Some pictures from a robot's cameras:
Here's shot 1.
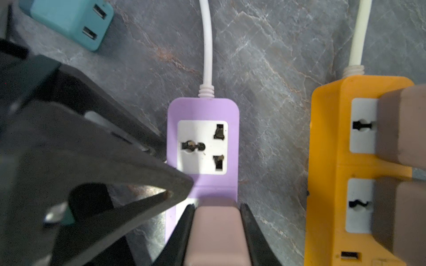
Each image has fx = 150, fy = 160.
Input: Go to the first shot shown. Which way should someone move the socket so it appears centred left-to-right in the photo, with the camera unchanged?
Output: left
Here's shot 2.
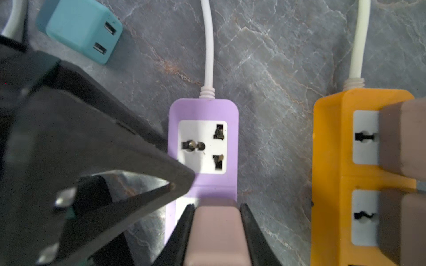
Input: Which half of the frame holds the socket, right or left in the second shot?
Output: right
